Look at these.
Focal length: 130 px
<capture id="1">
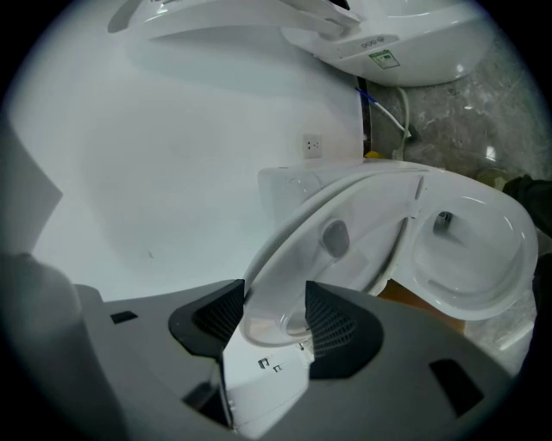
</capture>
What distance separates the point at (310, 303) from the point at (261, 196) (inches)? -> 13.8 inches
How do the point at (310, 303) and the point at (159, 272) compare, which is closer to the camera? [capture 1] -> the point at (310, 303)
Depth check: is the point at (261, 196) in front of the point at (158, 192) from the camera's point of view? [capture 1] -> no
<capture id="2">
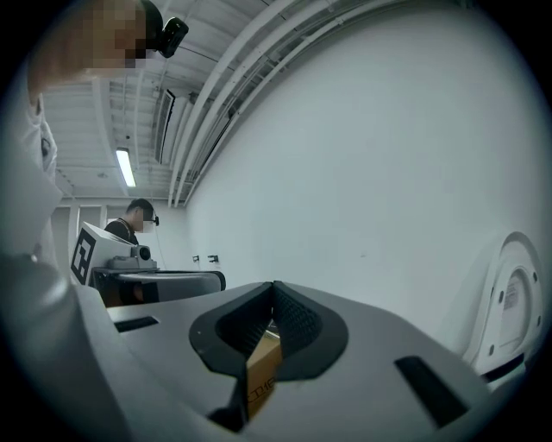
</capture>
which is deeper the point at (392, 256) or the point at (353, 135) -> the point at (353, 135)
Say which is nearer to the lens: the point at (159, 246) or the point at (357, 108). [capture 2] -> the point at (357, 108)
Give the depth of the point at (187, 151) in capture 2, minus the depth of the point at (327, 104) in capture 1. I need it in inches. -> 47.2 inches
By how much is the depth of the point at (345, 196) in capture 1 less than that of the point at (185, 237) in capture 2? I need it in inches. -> 119.7 inches
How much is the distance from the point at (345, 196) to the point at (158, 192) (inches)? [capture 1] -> 15.6 inches
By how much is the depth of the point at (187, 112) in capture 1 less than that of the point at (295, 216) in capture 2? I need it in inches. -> 21.7 inches
